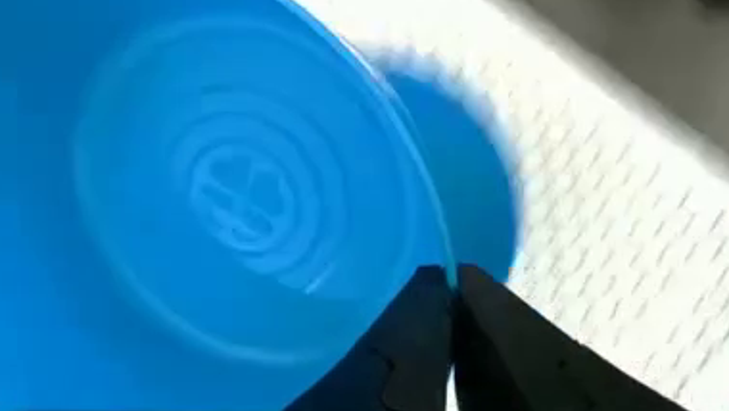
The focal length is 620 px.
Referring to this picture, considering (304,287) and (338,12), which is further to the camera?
(338,12)

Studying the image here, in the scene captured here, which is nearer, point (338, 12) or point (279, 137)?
point (279, 137)

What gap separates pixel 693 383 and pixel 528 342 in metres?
0.221

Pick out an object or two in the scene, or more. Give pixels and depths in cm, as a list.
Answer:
- held bowl (137, 202): 16.1 cm

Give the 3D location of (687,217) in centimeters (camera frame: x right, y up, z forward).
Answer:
(14.0, -0.5, 26.2)

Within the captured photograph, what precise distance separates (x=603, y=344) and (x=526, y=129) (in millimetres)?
100

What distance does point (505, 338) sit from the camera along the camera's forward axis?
7.6cm

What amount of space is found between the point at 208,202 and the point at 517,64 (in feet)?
0.592

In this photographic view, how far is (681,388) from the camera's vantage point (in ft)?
0.832

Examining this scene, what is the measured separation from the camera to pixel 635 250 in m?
0.265

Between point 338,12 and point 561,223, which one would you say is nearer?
point 561,223

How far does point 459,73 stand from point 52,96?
18.8 cm

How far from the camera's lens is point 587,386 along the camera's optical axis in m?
0.064

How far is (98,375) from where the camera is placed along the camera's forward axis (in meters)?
0.154

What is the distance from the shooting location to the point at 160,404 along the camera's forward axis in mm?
153

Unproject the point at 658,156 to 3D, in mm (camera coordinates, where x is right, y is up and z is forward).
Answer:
(130, 22, 268)

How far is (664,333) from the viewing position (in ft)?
0.848

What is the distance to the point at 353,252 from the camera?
149 mm
